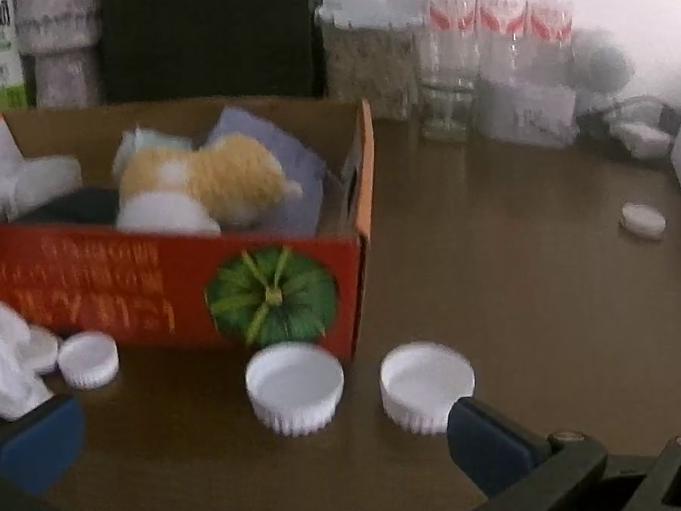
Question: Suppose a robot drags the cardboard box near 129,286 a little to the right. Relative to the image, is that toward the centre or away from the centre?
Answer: toward the centre

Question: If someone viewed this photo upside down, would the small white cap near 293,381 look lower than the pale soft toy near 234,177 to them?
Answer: no

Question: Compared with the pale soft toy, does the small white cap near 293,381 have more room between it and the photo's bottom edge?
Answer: no

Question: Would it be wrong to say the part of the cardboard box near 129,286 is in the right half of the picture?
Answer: yes

